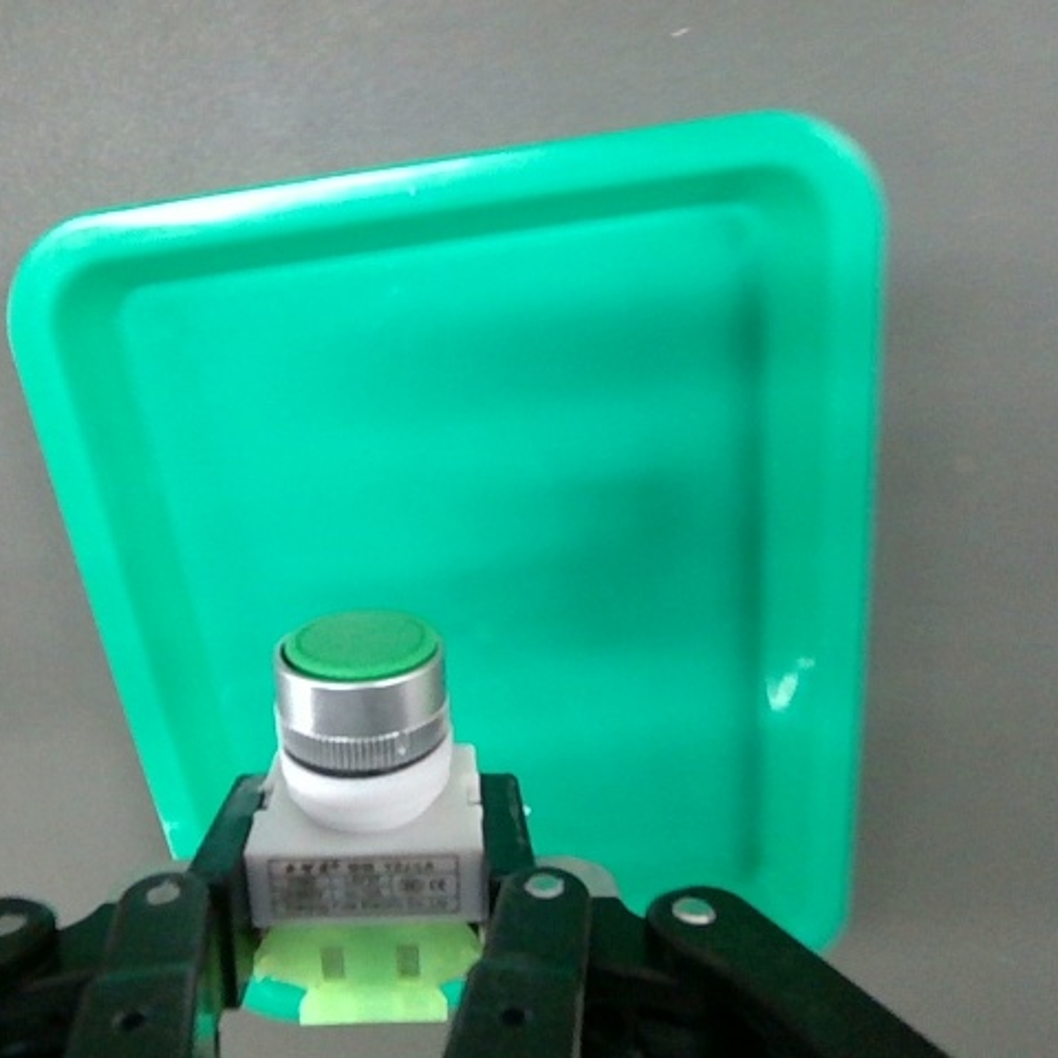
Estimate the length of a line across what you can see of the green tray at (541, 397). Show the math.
Physical size ≈ 26.6 cm
Opposite edges: (59, 501), (868, 532)
Size in the image = √((868 - 59)² + (532 - 501)²) = 810 px
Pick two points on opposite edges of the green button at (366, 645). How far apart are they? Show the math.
Physical size ≈ 2.6 cm
Opposite edges: (285, 645), (437, 645)
Size in the image = 437 - 285 = 152 px
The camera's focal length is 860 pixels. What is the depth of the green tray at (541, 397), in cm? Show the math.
Distance = focal length × physical size / size in the image = 860 × 26.6 / 810 = 28.2 cm
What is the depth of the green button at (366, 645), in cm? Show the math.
Distance = focal length × physical size / size in the image = 860 × 2.6 / 152 = 14.7 cm
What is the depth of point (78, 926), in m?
0.117
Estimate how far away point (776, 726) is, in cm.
32.8
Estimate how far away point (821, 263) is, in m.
0.253
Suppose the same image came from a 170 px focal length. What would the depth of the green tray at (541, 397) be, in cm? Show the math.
Distance = focal length × physical size / size in the image = 170 × 26.6 / 810 = 5.6 cm
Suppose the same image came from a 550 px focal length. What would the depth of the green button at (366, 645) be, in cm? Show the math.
Distance = focal length × physical size / size in the image = 550 × 2.6 / 152 = 9.4 cm
